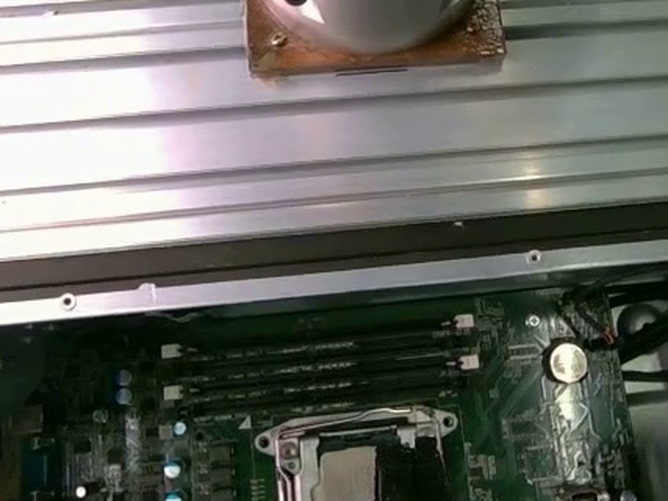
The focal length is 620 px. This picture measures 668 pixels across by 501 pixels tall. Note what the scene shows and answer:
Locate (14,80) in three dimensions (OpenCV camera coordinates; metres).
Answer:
(-0.192, -0.103, 0.381)

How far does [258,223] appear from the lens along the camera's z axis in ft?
1.192

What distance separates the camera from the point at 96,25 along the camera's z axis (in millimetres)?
387

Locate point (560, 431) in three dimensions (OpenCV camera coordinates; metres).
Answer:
(0.117, 0.093, 0.315)

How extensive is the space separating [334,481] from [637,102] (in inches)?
11.22

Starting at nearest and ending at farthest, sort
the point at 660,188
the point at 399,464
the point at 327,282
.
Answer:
the point at 399,464 < the point at 327,282 < the point at 660,188

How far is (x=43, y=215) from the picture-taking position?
0.366 meters

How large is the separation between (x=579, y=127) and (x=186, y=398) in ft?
0.894

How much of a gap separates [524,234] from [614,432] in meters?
0.187

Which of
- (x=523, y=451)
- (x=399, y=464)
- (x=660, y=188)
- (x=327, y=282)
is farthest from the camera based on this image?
(x=660, y=188)

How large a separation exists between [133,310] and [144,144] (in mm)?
213

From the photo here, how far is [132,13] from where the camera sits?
0.389 m

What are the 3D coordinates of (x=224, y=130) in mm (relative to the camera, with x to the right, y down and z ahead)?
(-65, -71, 373)

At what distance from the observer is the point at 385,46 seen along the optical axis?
0.360 m

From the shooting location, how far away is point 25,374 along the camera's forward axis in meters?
0.267

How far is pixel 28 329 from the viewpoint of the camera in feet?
0.870

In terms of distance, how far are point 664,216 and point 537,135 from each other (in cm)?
19.6

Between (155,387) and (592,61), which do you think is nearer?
(155,387)

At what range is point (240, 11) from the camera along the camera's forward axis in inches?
15.23

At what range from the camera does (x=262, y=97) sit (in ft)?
1.233

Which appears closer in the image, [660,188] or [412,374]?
[412,374]

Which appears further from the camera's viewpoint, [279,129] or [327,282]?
[279,129]

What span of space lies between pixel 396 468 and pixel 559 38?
325 mm
